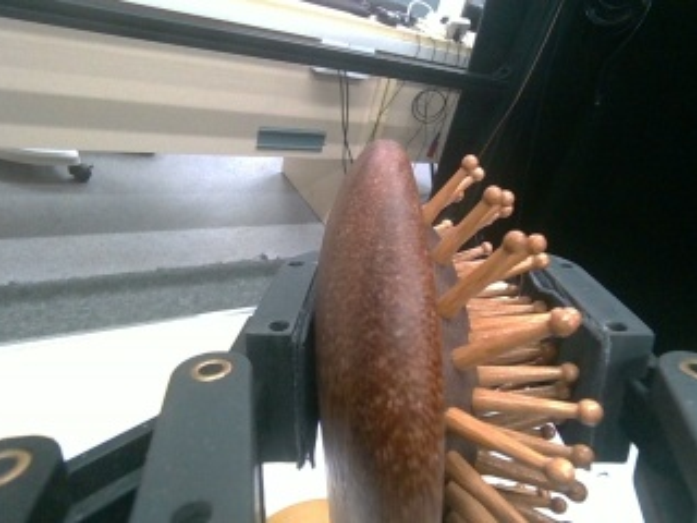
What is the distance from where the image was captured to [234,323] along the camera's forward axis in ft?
1.307

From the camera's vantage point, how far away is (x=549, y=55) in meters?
1.177

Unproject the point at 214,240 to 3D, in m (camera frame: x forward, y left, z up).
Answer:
(1.569, 0.434, 0.067)

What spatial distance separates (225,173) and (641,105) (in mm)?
1487

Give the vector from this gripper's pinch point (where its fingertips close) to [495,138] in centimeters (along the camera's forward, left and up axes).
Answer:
(114.8, -38.3, 34.2)

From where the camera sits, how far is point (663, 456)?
6.8 centimetres

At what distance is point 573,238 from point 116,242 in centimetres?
135.5

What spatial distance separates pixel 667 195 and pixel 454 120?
579 millimetres

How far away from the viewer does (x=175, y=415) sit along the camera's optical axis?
0.065 m

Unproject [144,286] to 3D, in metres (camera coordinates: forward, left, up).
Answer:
(1.327, 0.555, -0.069)

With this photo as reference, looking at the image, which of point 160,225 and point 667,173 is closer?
point 667,173

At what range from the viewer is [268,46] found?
915 millimetres

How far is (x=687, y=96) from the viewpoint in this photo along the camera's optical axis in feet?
3.416

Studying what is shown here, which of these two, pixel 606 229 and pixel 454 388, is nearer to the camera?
pixel 454 388

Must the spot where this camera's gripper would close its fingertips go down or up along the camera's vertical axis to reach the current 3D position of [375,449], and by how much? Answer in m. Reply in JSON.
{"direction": "down", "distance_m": 0.019}

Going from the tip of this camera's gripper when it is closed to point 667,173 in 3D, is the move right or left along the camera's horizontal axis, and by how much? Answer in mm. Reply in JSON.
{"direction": "right", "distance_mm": 762}

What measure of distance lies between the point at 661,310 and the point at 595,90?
60.9 cm

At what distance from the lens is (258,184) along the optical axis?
77.22 inches

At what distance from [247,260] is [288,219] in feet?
1.057

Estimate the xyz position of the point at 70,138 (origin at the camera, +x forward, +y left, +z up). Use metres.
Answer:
(1.173, 0.666, 0.296)

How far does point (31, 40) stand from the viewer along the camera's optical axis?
1.016 m

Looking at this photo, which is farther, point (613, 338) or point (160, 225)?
point (160, 225)

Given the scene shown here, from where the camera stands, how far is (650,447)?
0.072 meters

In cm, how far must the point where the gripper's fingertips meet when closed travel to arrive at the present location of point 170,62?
122.9

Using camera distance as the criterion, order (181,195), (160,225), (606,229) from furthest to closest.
(181,195) → (160,225) → (606,229)

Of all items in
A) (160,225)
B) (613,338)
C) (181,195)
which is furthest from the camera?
(181,195)

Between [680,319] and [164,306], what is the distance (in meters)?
1.313
